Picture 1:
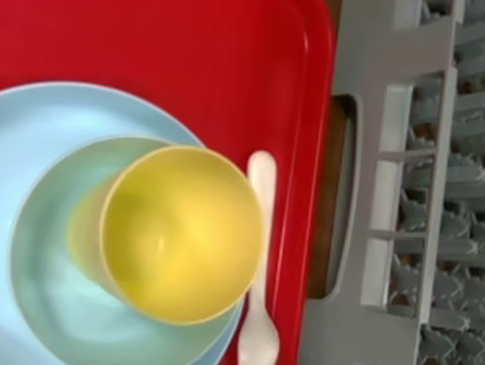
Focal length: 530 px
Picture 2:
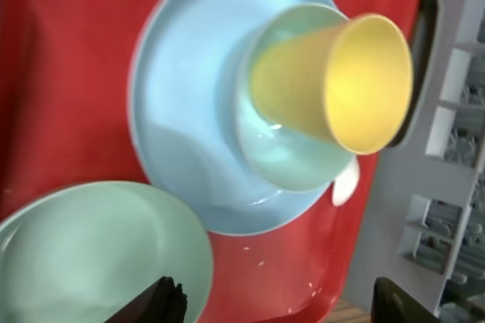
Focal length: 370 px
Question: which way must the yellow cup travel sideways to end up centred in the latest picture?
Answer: left

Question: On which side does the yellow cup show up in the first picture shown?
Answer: left

